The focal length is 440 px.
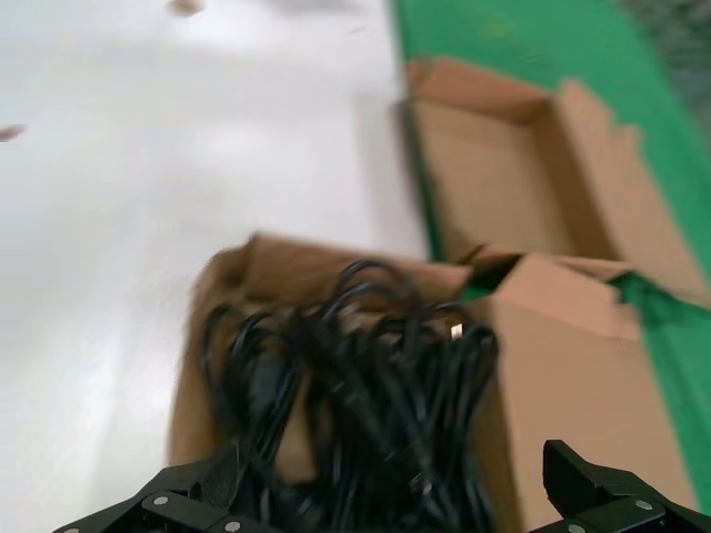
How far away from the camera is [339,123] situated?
455 millimetres

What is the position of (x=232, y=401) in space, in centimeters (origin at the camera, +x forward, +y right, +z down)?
(26.9, -7.8, 8.2)

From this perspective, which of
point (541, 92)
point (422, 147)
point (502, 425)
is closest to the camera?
point (502, 425)

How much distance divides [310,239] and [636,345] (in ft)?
1.158

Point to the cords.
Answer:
(367,379)

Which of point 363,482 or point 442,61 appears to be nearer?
point 363,482

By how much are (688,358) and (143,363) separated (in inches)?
21.21

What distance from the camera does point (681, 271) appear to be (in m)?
0.530

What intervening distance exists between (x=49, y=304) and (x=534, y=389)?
361 millimetres

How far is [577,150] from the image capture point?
0.502 m

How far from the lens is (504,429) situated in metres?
0.319

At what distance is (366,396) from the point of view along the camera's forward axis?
26.8 centimetres

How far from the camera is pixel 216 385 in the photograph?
0.867 feet

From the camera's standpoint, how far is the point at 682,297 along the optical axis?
465 mm

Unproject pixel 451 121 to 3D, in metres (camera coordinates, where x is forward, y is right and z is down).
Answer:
(0.516, 0.111, -0.175)

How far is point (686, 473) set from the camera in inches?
15.35

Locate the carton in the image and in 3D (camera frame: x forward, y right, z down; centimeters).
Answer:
[196, 366], at (25.7, -9.6, 5.8)

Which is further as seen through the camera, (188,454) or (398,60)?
(398,60)

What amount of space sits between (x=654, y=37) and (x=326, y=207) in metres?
4.203
